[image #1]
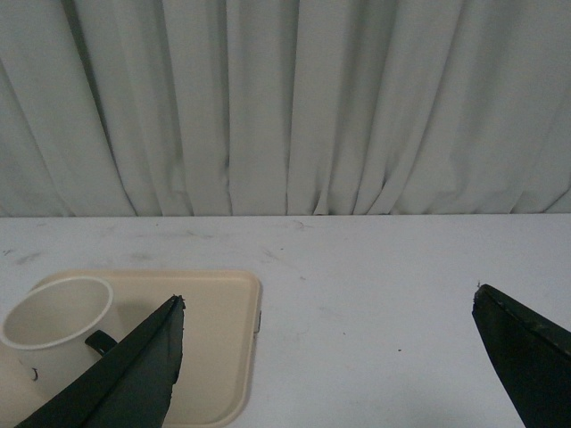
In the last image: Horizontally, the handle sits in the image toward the left.
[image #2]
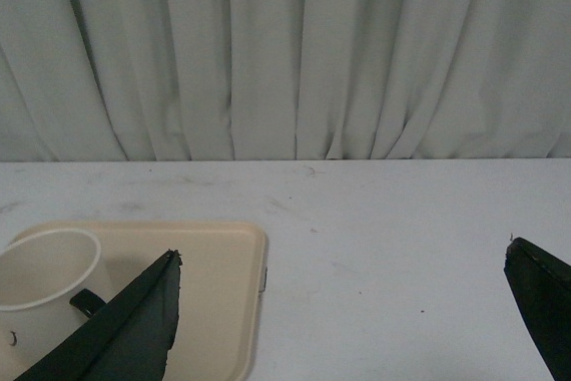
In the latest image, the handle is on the left.
